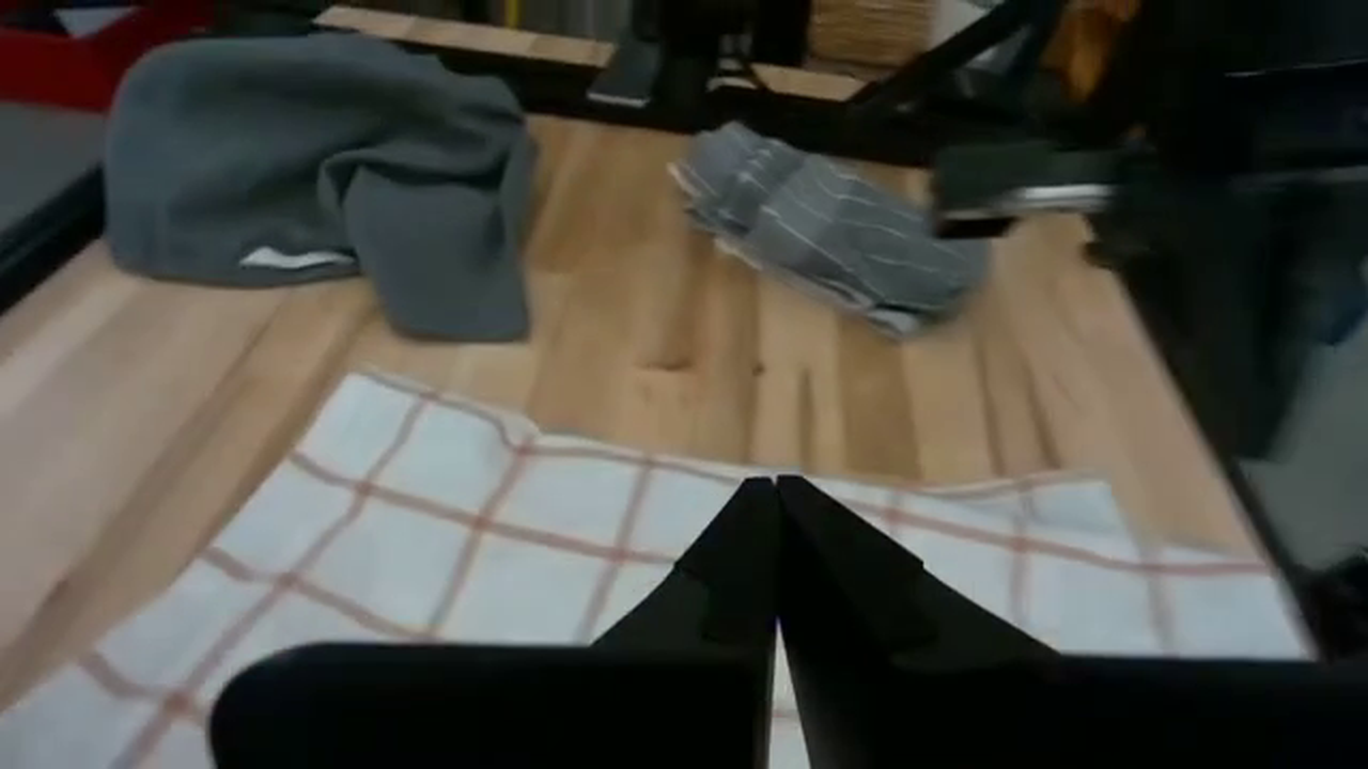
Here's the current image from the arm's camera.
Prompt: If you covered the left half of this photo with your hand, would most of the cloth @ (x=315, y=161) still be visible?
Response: no

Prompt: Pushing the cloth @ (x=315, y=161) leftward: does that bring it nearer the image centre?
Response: no

